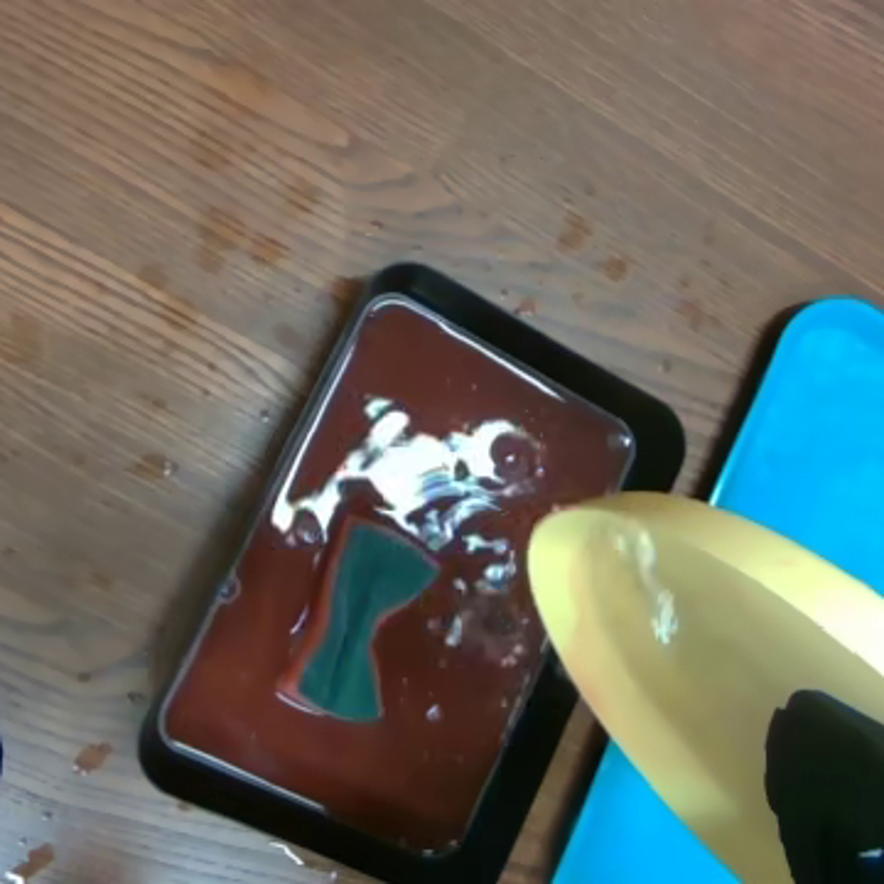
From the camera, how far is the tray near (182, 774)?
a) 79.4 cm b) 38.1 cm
b) 38.1 cm
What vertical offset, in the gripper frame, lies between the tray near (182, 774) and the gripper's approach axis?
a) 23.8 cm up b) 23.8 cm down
b) 23.8 cm down
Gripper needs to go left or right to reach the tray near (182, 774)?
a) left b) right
a) left
